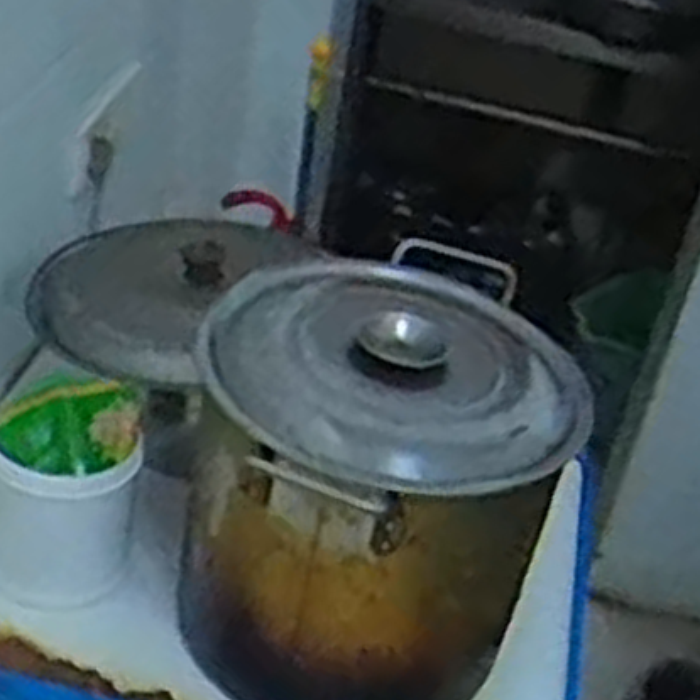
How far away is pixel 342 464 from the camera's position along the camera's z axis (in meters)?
0.838

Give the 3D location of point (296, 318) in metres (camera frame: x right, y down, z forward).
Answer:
(-0.038, -0.022, 0.974)

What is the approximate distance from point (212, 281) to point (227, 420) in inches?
11.82

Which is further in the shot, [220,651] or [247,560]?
[220,651]

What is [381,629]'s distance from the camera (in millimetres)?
900

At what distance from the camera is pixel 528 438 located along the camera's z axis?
3.110 feet

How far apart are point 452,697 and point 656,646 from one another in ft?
4.569

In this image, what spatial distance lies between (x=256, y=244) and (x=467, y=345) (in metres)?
0.288

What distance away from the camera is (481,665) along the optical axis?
94.9 centimetres

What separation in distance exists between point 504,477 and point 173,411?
0.380 m

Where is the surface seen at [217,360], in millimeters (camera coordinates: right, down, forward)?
(-88, 8, 899)

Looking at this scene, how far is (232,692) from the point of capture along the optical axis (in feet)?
3.187

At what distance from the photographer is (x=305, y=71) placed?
1926mm

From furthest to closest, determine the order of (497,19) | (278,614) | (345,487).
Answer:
1. (497,19)
2. (278,614)
3. (345,487)

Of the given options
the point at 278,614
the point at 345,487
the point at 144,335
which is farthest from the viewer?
the point at 144,335

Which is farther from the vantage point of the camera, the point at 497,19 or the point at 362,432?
the point at 497,19

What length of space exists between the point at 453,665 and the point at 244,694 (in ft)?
0.521

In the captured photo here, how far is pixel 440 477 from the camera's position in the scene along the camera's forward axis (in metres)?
0.849

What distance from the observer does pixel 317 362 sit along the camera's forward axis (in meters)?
0.920

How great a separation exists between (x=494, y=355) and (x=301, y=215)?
1.117 metres

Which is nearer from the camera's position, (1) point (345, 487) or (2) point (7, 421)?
(1) point (345, 487)

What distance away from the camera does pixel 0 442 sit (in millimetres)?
954

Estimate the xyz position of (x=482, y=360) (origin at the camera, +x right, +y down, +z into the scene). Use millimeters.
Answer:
(96, 8, 972)
